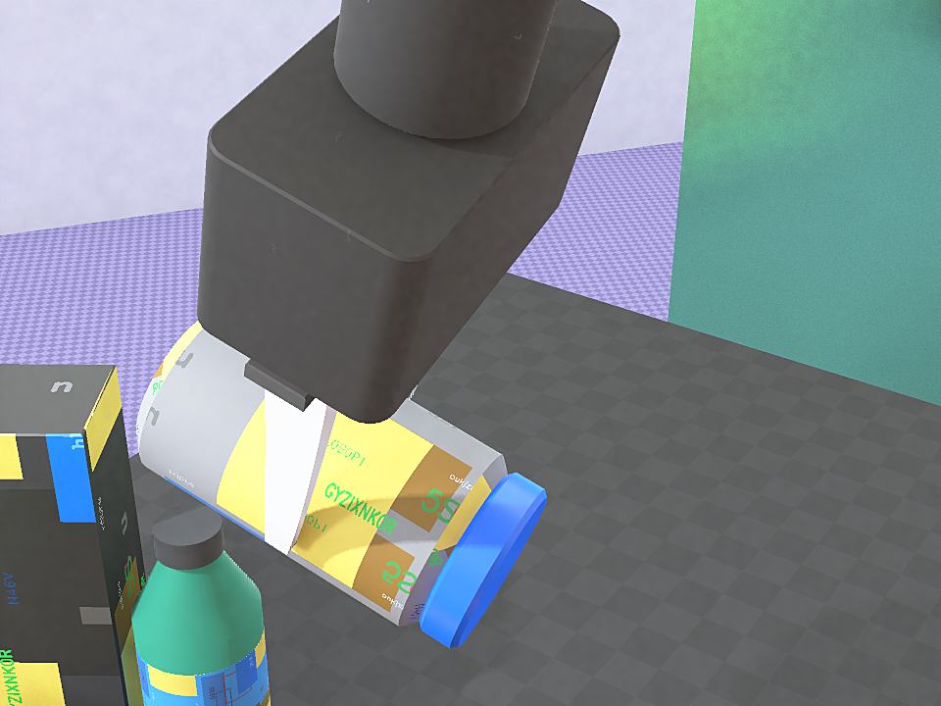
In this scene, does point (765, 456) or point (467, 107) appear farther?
point (765, 456)

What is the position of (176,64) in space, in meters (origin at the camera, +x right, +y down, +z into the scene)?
(-0.671, -0.660, 3.104)

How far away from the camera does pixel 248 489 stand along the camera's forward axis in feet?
1.426

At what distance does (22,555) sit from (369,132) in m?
0.350

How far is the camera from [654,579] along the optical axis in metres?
0.796

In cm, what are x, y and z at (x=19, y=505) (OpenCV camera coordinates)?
(-18.9, 6.4, 56.9)

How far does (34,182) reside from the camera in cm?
311.0

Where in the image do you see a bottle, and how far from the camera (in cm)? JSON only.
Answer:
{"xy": [198, 619], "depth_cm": 58.9}

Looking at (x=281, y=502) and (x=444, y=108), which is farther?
(x=281, y=502)

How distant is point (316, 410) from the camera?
0.360 m

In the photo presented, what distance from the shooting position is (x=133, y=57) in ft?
10.043

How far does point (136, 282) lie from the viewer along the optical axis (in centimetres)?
292.7

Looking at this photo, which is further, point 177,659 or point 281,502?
point 177,659

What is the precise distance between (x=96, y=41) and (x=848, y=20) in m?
2.007

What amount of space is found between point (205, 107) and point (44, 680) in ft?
8.836

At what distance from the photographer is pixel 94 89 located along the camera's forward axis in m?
3.062

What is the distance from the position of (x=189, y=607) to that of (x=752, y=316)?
1.214 m

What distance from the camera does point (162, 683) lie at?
602 mm
